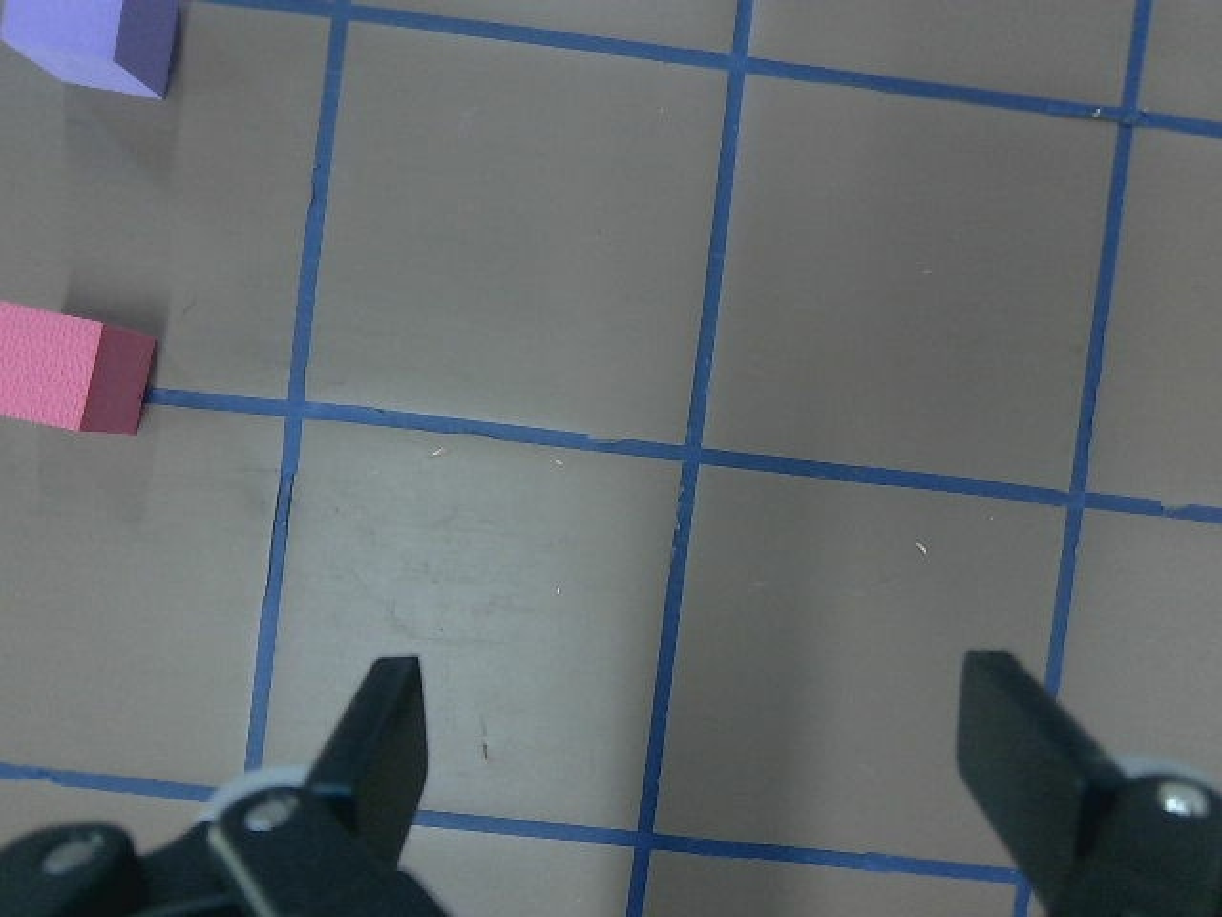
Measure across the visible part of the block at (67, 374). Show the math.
True span ≈ 5.8 cm
Edge pixels: (56, 427), (79, 318)
Apparent span = √((79 - 56)² + (427 - 318)²) = 111 px
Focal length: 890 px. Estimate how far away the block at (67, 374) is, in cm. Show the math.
Depth = focal length × true span / apparent span = 890 × 5.8 / 111 = 46.5 cm
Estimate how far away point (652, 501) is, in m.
0.541
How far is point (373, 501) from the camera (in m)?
0.535
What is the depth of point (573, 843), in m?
0.543
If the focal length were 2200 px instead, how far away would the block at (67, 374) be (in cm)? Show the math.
Depth = focal length × true span / apparent span = 2200 × 5.8 / 111 = 115.0 cm
